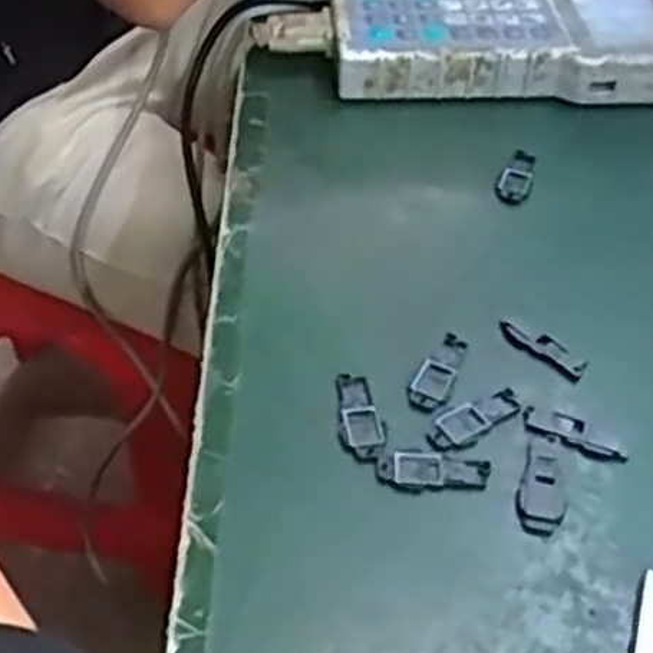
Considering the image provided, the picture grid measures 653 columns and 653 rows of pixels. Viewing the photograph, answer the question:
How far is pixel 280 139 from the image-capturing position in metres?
0.499

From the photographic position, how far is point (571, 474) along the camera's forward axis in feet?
1.196

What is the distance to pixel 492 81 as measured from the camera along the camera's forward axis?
516 mm

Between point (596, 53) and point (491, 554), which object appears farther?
point (596, 53)

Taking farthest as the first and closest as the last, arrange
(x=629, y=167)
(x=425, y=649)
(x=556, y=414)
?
(x=629, y=167)
(x=556, y=414)
(x=425, y=649)

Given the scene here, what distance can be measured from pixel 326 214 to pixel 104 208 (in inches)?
11.05

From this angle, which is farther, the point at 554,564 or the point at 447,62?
the point at 447,62

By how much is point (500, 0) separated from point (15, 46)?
30.9cm

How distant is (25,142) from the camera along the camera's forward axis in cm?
71.2

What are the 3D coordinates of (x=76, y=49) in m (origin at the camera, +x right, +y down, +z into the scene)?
(-0.154, -0.171, 0.600)

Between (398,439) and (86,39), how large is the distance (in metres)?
0.349

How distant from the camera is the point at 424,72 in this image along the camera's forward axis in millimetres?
510

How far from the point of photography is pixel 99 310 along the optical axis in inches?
29.51

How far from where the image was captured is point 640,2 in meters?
0.553

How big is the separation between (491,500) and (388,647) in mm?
66

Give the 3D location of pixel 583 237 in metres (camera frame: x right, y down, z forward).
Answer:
(0.121, -0.042, 0.468)

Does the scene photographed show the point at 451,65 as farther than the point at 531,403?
Yes

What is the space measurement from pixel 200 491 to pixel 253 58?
27.0cm

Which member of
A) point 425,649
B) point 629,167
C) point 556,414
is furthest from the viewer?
point 629,167

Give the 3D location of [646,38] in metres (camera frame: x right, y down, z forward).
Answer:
(0.171, -0.154, 0.523)

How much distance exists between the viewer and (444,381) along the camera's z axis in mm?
391

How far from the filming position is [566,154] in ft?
1.685

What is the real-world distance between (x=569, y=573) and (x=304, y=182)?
223 mm
